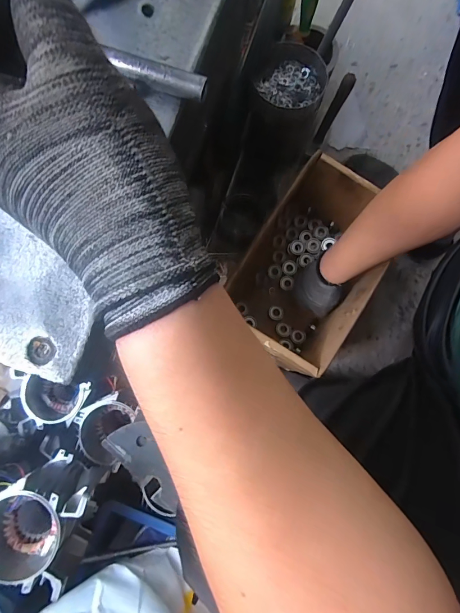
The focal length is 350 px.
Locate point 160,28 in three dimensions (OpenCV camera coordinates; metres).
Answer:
(-0.065, -0.260, 0.314)

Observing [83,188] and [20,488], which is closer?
[83,188]

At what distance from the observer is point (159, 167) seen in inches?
4.88

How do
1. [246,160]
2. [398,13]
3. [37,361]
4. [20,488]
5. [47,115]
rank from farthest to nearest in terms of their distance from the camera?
[398,13], [246,160], [20,488], [37,361], [47,115]

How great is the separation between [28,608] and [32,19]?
599mm

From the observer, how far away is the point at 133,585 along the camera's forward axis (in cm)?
47.1

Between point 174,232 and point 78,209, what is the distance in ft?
0.113

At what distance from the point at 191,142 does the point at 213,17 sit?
246 millimetres

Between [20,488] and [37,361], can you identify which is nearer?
[37,361]

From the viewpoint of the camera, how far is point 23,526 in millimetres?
471

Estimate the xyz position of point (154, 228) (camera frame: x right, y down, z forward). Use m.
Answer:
(-0.027, -0.028, 0.124)

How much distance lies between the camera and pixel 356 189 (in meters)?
0.578

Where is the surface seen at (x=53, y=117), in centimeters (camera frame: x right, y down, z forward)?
(-5.9, -6.3, 11.2)

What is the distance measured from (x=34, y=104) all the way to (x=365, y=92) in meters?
0.889

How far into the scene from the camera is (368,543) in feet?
0.537

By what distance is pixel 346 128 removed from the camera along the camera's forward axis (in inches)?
30.68

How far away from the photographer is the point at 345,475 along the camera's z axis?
0.593 ft

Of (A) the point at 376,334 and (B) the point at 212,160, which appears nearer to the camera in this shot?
(B) the point at 212,160

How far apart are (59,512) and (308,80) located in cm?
73.8

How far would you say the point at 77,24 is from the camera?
12.2 centimetres

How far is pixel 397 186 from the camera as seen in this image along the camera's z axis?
399 mm

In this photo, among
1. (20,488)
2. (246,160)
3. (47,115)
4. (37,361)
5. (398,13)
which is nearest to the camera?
(47,115)

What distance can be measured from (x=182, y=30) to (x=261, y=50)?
0.331 m
